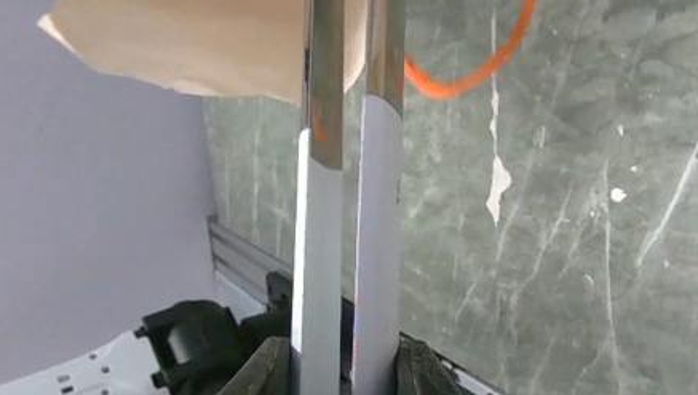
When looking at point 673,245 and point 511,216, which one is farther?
point 511,216

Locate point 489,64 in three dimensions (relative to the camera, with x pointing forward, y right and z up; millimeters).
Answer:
(370, 74, 69)

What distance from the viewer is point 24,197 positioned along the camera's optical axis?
0.758 m

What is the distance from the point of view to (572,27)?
1.045 ft

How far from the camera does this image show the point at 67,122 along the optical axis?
0.768 metres

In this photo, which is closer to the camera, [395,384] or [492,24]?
[395,384]

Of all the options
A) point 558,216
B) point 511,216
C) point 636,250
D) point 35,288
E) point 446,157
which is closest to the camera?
point 636,250

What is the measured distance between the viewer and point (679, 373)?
0.958 ft

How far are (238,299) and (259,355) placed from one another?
2.333ft

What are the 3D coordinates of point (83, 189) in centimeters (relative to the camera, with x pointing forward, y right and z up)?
(78.7, -29.5, 0.7)

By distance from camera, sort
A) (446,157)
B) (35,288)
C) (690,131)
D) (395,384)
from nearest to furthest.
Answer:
(395,384) < (690,131) < (446,157) < (35,288)

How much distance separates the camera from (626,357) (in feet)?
1.039

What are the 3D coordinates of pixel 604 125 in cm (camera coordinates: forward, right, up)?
(31.0, 11.5, 3.2)

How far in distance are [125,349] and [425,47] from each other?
32.3 cm

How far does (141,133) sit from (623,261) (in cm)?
62.1

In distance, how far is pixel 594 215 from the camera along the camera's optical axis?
12.68 inches

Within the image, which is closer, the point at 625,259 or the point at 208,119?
the point at 625,259

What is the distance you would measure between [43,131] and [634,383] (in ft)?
2.152

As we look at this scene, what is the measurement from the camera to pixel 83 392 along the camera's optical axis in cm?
50.6

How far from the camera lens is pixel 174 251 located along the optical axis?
2.792 ft

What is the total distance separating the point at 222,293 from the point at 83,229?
0.182 metres

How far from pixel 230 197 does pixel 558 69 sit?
516 mm

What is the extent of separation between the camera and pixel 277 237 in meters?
0.683
